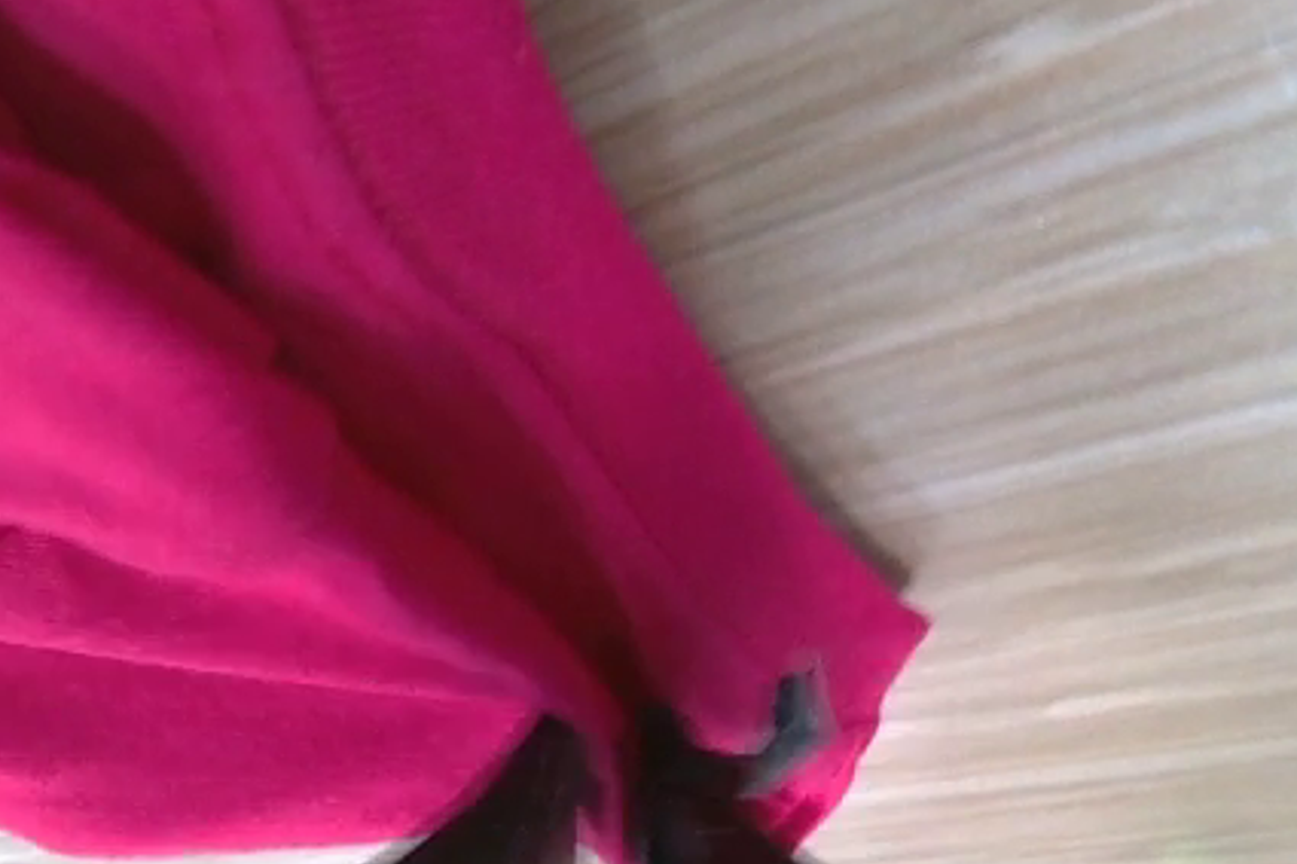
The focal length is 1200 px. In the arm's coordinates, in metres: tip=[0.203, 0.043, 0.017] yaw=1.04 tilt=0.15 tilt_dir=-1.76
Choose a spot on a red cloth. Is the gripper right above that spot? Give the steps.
Red cloth: pixel (190, 416)
Where the gripper would land: (604, 729)
Error right in the image ~ -0.035 m
Error up in the image ~ 0.055 m
Image right, in the arm's axes = (cos(yaw), sin(yaw)) = (cos(1.04), sin(1.04)) = (0.506, 0.862)
Image up, in the arm's axes = (-sin(yaw), cos(yaw)) = (-0.862, 0.506)
Move = error right * image right + error up * image up = -0.035 * (0.506, 0.862) + 0.055 * (-0.862, 0.506) = (-0.065, -0.002) m
Goal = tip + move = (0.203, 0.043) + (-0.065, -0.002) = (0.138, 0.041) m
Distance to move = sqrt((-0.065)**2 + (-0.002)**2) = 0.065 m
Lined up (within 0.02 m)? 0.065 >= 0.02, so no
